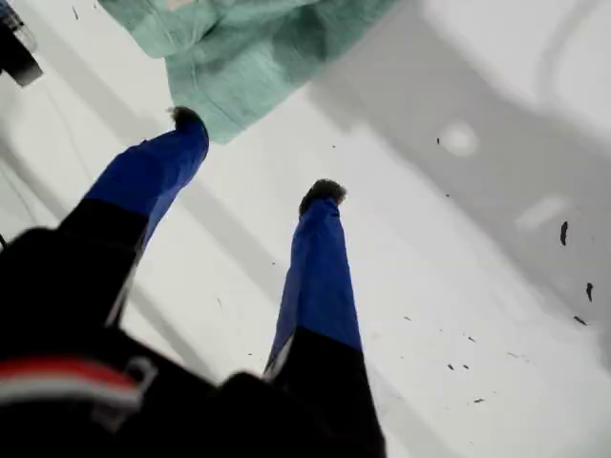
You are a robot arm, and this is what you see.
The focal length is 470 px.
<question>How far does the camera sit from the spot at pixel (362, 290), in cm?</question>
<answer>28.4 cm</answer>
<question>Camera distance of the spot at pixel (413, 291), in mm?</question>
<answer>263 mm</answer>
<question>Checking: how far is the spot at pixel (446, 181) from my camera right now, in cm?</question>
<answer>22.1 cm</answer>
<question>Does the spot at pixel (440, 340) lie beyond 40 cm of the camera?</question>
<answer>No</answer>
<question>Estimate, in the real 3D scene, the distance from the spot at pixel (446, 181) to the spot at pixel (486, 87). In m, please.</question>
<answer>0.047 m</answer>
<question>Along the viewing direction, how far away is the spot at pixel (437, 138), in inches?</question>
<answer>8.3 in</answer>
